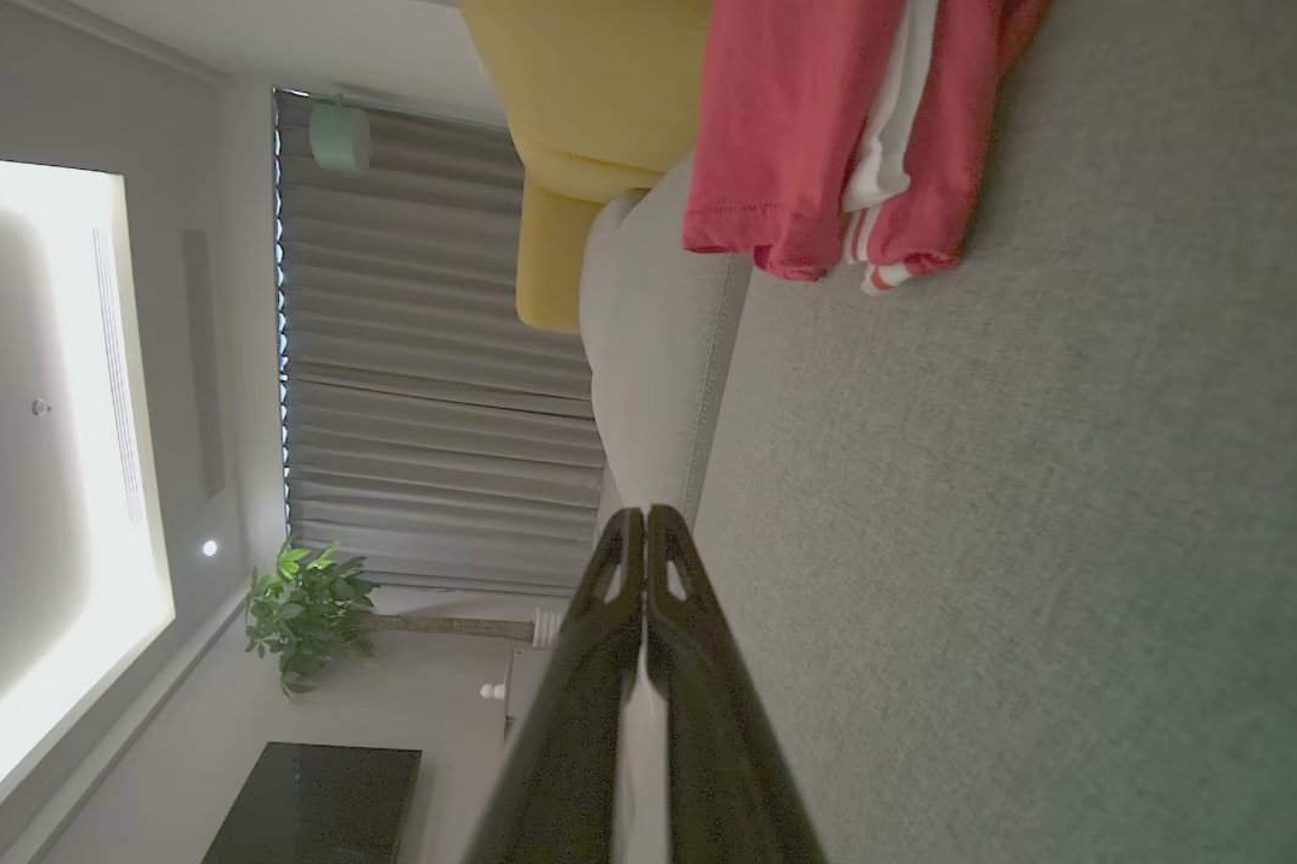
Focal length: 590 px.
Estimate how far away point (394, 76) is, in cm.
231.6
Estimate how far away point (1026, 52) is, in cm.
15.2
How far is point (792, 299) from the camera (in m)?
0.28
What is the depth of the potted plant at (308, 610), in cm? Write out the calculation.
True span: about 76.8 cm
Edge pixels: (304, 692), (311, 551)
Span in the image = sqrt((311 - 304)^2 + (692 - 551)^2) = 141 px
Depth = focal length * true span / span in the image = 590 * 76.8 / 141 = 321.4 cm
